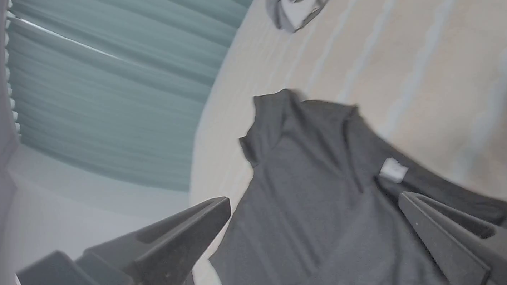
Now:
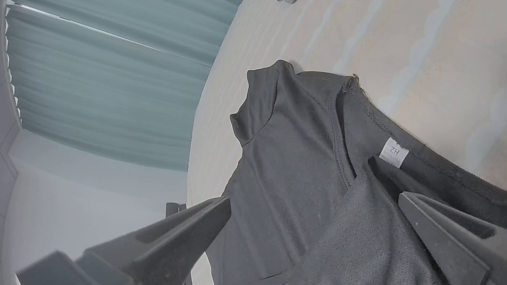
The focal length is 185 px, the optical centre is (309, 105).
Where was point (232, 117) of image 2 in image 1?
[240, 140]
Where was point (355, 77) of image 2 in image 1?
[357, 106]
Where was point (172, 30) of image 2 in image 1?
[172, 53]
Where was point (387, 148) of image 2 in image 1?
[388, 167]
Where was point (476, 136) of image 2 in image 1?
[458, 154]
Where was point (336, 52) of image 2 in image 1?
[338, 83]
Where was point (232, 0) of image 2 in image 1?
[229, 22]
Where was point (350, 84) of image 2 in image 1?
[353, 112]
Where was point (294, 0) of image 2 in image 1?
[295, 30]
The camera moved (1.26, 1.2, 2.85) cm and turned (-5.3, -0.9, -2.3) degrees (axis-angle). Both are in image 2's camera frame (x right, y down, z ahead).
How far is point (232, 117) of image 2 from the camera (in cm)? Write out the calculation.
Same point in image 1: (240, 140)
Lens distortion: small
Without the rotation = (240, 140) rotated by (5.3, 0.9, 2.3) degrees = (243, 120)
Disparity in x = 243 − 232 = 11 px
Pixels from centre = 243 − 309 = -66 px
Depth = (focal length × move right − pixels from centre × move ahead) / disparity = (185 × 1.26 − (-66) × 2.85) / 11 = (233.1 − (-188.1)) / 11 = 421.2 / 11 = 38.3 cm
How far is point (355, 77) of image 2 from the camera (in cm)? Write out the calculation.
Same point in image 1: (357, 106)
Lens distortion: small
Without the rotation = (357, 106) rotated by (5.3, 0.9, 2.3) degrees = (361, 91)
Disparity in y = 91 − 77 = 14 px
Pixels from centre = 91 − 105 = -14 px
Depth = (focal length × move down − pixels from centre × move ahead) / disparity = (185 × 1.2 − (-14) × 2.85) / 14 = (222 − (-39.9)) / 14 = 261.9 / 14 = 18.7 cm
